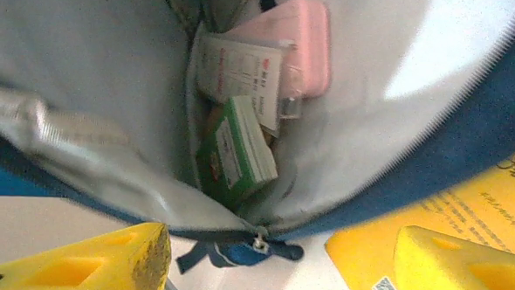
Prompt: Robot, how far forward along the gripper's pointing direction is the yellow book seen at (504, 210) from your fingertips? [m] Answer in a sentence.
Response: Along where the gripper points, the separation between its tips and the yellow book seen at (504, 210) is 0.100 m.

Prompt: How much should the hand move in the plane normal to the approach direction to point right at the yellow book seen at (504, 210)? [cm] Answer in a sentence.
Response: In the end effector's frame, pointing the fingers straight at the yellow book seen at (504, 210) calls for a shift of 14.3 cm right and 7.8 cm down.

